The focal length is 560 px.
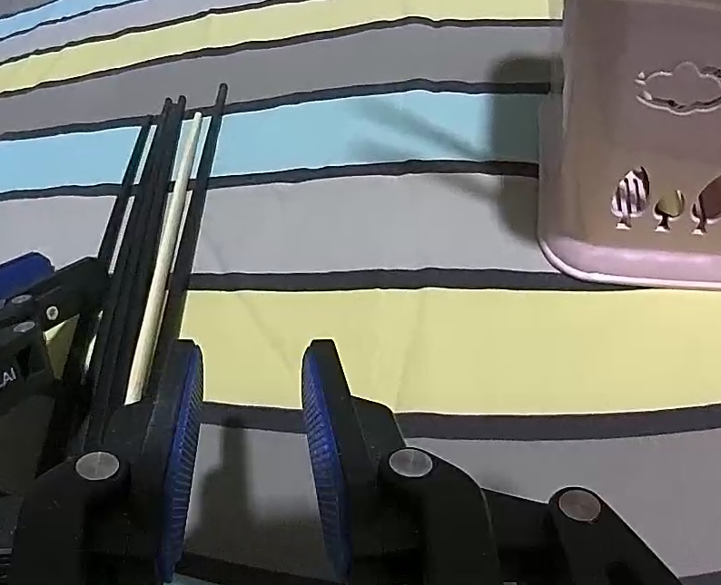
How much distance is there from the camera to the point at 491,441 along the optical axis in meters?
0.16

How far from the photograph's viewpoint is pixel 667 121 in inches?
4.93

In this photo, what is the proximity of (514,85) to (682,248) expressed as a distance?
4.51 inches

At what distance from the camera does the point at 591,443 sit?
15.2 centimetres

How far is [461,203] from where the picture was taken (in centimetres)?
20.8

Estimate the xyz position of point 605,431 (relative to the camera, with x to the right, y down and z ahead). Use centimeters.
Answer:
(7.4, 4.3, 15.3)

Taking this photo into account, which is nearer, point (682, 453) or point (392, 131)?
point (682, 453)

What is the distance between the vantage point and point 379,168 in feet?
0.73

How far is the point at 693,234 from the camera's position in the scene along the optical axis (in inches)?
6.22

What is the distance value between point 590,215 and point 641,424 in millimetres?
66

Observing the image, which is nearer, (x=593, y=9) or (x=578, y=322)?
(x=593, y=9)

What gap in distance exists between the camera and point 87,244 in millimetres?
232

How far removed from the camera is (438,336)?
180 mm

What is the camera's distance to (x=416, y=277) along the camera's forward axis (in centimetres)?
19.4

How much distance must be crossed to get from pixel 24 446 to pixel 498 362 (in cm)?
17.2

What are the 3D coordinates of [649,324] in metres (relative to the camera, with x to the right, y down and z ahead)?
(0.097, 0.013, 0.168)

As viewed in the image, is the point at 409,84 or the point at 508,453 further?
the point at 409,84

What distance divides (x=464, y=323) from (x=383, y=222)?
2.05 inches

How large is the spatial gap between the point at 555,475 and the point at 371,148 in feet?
0.49

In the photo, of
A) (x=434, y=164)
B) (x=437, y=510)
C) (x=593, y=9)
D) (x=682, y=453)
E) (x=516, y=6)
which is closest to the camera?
(x=437, y=510)

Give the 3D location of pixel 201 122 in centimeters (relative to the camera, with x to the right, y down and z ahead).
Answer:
(-7.9, -8.5, 26.3)

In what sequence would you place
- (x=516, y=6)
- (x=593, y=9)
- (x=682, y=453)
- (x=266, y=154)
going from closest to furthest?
1. (x=593, y=9)
2. (x=682, y=453)
3. (x=266, y=154)
4. (x=516, y=6)

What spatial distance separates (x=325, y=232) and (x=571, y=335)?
9.8 centimetres
